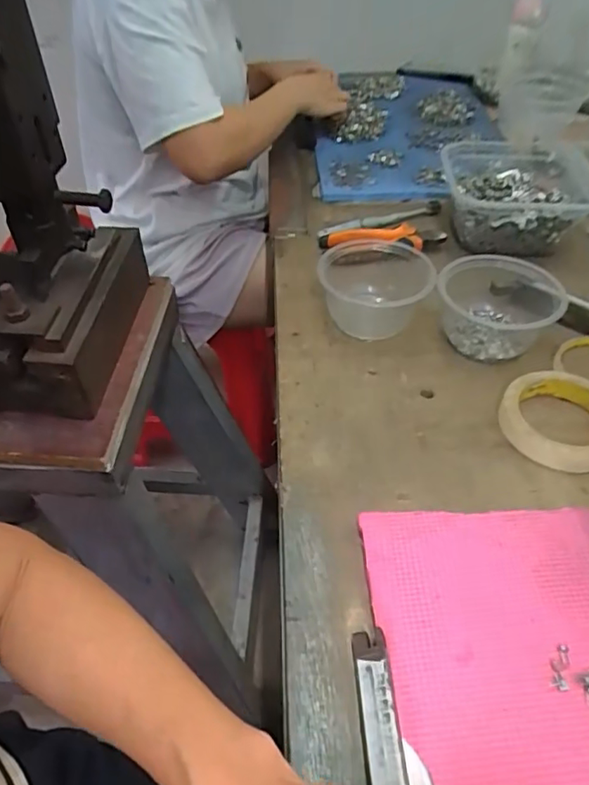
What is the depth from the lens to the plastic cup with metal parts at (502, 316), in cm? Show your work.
Edge pixels: (440, 303), (568, 303)
Physical span across the line of sight ≈ 13.0 cm
Span in pixels = 568 - 440 = 128 px
Focal length ≈ 550 px
Distance = focal length * physical span / span in pixels = 550 * 13.0 / 128 = 55.9 cm
